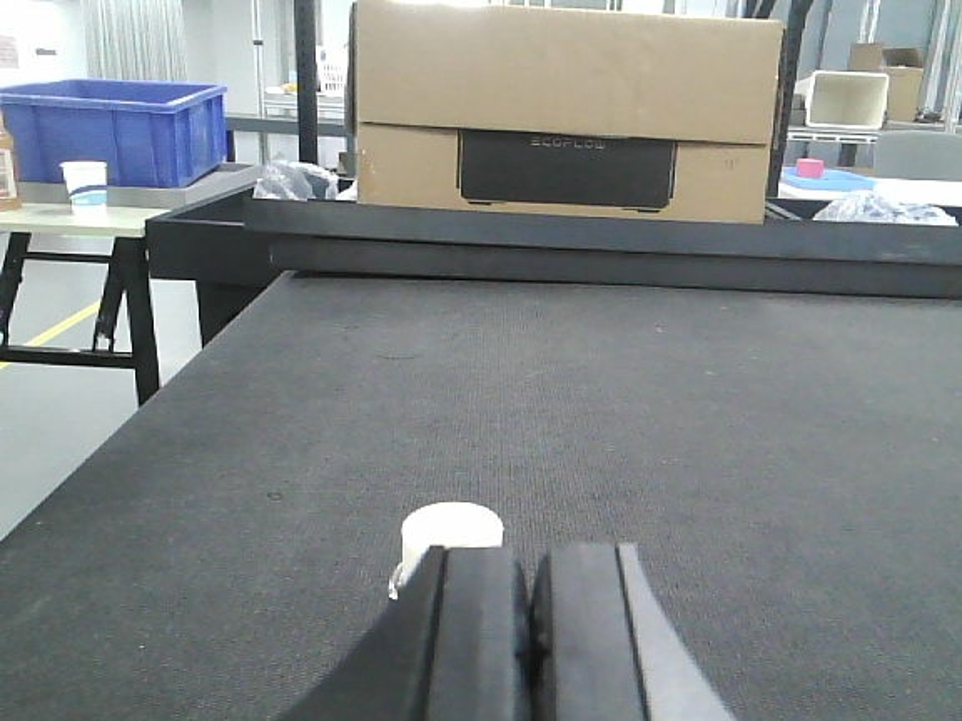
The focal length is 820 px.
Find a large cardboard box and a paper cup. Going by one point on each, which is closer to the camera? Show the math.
Large cardboard box: at (495, 107), depth ≈ 87.3 cm
Paper cup: at (87, 176), depth ≈ 125.6 cm
Comparison: 87.3 < 125.6
Closer: large cardboard box
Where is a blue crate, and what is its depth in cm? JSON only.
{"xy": [157, 132], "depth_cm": 127.9}
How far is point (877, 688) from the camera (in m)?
0.340
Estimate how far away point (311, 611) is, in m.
0.363
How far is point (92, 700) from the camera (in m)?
0.313
